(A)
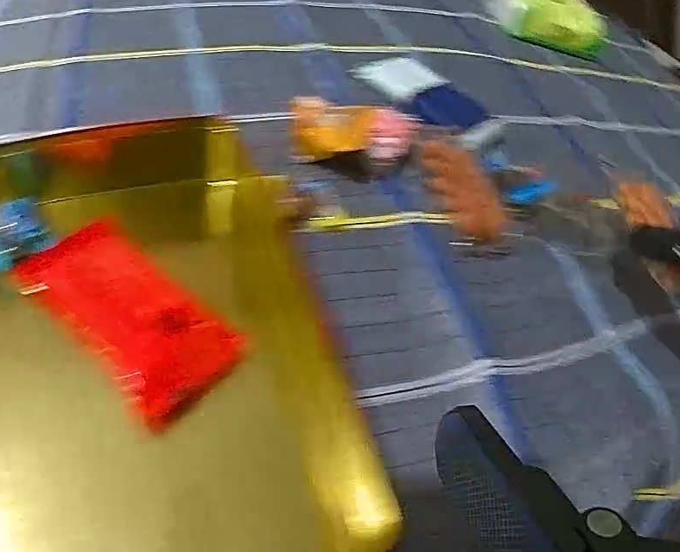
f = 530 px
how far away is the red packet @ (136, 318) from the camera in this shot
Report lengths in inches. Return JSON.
{"value_in": 9.0}

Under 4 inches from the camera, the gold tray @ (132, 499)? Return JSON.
{"value": false}

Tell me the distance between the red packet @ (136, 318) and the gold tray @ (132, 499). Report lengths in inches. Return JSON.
{"value_in": 3.3}

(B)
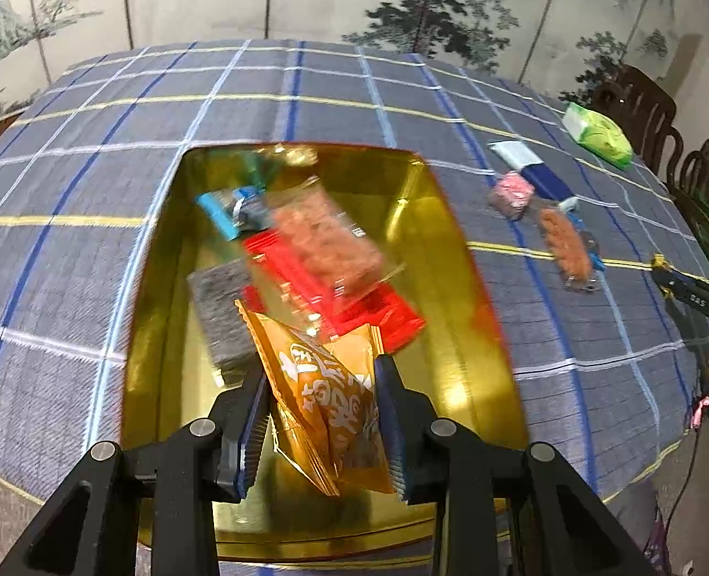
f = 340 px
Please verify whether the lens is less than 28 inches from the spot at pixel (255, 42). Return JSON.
{"value": true}

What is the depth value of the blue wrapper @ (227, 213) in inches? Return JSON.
{"value_in": 8.3}

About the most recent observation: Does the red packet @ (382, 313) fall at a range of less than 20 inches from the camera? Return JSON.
{"value": true}

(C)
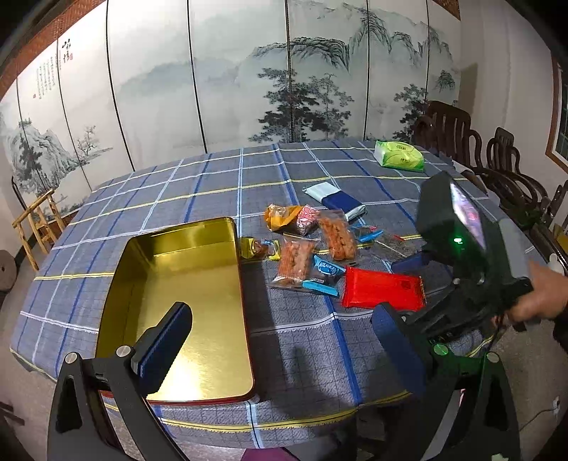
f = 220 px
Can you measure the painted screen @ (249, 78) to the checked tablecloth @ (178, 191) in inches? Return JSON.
{"value_in": 32.6}

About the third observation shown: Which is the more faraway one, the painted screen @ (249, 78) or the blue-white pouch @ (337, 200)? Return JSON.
{"value": "painted screen"}

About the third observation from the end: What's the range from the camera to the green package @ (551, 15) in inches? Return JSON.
{"value_in": 22.0}

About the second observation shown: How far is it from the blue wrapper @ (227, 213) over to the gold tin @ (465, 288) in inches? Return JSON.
{"value_in": 6.2}

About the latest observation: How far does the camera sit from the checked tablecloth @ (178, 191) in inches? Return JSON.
{"value_in": 18.9}

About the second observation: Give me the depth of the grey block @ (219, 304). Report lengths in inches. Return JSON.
{"value_in": 6.6}

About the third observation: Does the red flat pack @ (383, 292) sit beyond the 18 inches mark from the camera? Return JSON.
{"value": false}

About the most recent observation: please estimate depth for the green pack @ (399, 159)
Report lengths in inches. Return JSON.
{"value_in": 19.9}

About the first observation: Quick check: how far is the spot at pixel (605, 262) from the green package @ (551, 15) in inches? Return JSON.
{"value_in": 14.6}

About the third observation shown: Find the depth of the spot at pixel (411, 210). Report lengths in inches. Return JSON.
{"value_in": 15.2}

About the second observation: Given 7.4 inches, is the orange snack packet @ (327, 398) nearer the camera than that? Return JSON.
{"value": true}

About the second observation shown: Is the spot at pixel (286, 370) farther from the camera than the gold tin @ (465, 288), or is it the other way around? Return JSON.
{"value": "gold tin @ (465, 288)"}

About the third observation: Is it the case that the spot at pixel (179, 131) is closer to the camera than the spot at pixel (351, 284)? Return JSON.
{"value": false}

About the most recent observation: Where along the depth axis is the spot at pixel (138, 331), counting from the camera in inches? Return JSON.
{"value_in": 8.7}

